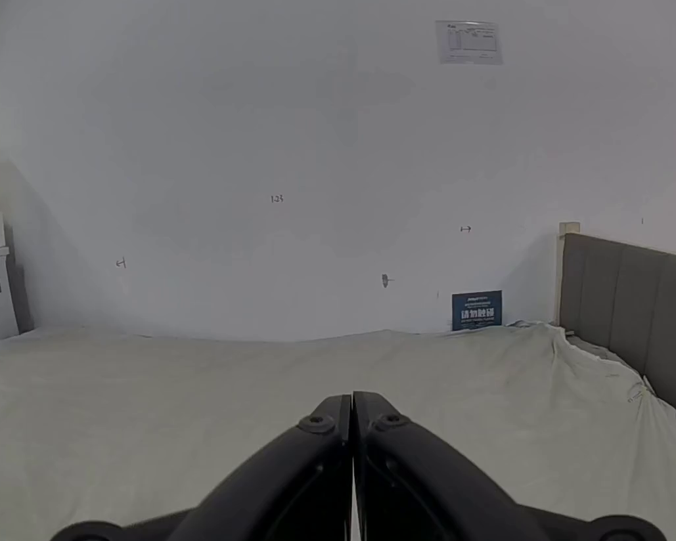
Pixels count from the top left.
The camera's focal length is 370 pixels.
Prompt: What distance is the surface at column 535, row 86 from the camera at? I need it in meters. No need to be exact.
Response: 1.05 m.

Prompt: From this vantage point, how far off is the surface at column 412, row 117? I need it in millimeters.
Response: 1113 mm.

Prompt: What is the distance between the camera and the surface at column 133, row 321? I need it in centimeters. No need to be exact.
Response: 132 cm.

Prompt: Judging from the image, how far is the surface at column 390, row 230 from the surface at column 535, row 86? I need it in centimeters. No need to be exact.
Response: 72 cm.

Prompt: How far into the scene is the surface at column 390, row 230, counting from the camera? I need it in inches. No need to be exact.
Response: 47 in.

